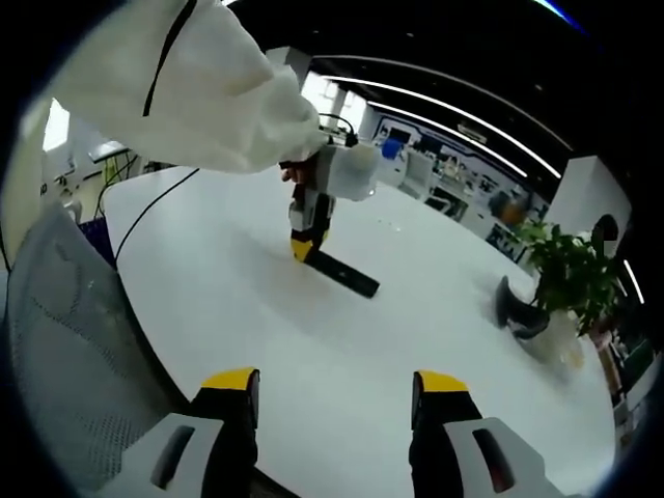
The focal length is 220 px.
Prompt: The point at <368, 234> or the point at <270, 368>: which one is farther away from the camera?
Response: point at <368, 234>

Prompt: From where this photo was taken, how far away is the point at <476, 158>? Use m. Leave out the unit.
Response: 3.73

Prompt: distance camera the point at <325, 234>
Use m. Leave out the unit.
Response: 0.37

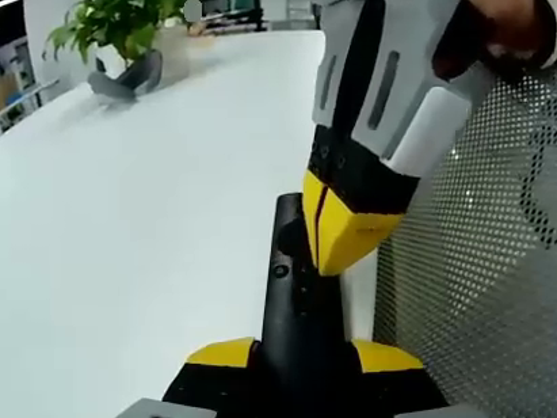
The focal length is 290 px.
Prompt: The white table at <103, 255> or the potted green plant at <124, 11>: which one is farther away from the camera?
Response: potted green plant

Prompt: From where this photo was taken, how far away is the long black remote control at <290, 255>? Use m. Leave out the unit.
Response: 0.14

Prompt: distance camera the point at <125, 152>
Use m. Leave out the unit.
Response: 0.31

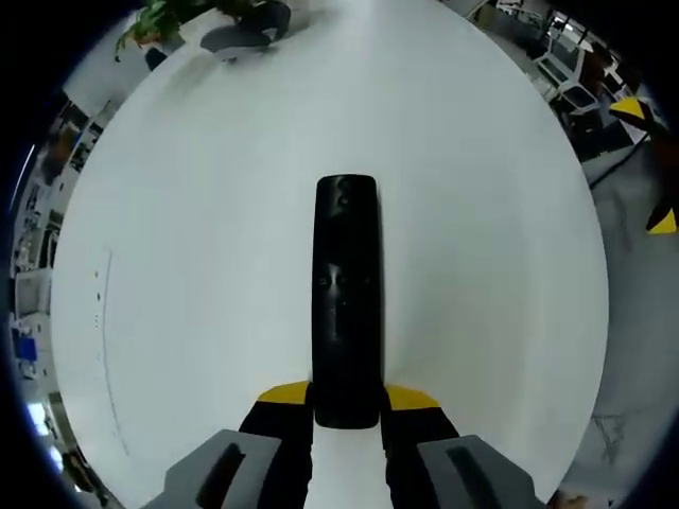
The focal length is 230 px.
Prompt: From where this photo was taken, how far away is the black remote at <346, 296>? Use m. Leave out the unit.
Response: 0.12

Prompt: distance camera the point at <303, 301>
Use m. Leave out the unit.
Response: 0.13

